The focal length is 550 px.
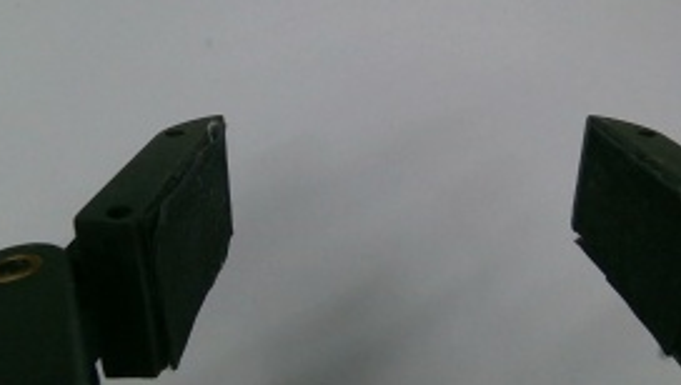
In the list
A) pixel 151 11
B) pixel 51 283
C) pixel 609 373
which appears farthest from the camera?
pixel 151 11

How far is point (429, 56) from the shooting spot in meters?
0.180

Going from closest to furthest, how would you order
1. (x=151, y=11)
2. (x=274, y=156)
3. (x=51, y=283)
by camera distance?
1. (x=51, y=283)
2. (x=274, y=156)
3. (x=151, y=11)

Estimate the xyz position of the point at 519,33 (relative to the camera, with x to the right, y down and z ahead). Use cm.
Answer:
(6.4, -5.7, 18.7)

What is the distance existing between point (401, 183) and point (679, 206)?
88 mm

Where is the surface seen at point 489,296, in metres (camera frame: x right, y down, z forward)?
(0.039, 0.027, 0.142)

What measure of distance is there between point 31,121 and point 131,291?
11.2 centimetres

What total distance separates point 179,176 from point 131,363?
2.7cm

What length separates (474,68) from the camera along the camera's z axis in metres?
0.178

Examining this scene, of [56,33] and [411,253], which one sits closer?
[411,253]

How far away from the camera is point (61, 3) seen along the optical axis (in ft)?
0.598

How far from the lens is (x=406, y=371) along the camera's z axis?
13.3cm

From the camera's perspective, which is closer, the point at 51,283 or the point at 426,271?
the point at 51,283

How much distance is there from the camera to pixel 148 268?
74 millimetres

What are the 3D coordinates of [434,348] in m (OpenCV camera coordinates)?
(0.023, 0.038, 0.136)

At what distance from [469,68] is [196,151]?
0.116 m

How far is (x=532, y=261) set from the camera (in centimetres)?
14.8

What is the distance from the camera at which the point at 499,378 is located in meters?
0.133

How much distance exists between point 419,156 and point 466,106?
25 millimetres

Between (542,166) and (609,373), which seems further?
(542,166)

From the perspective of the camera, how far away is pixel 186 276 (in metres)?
0.085

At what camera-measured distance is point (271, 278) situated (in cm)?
14.2

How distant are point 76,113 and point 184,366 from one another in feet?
0.269
